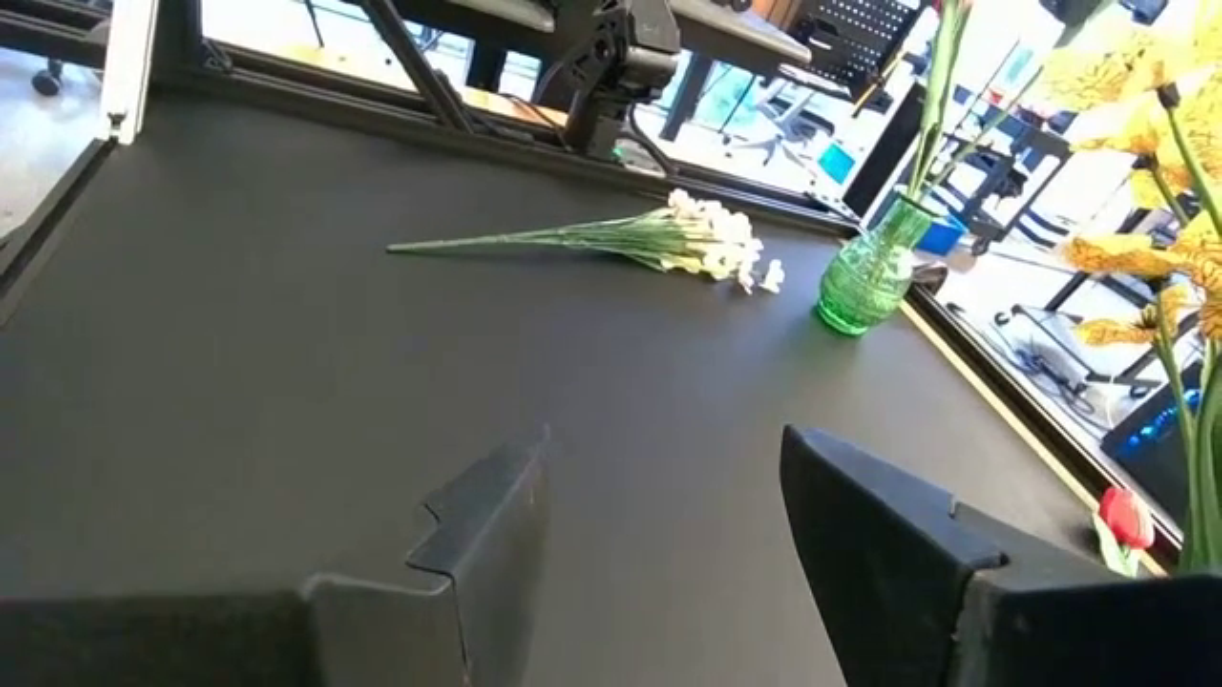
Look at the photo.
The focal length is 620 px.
From the camera's angle, does the red tulip at column 1127, row 516 head right if it's pushed away from the vase at column 867, row 277?

Yes.

Which side of the red tulip at column 1127, row 516 do I nudge, right or left, so it ends up farther from the middle of the image?

Left.

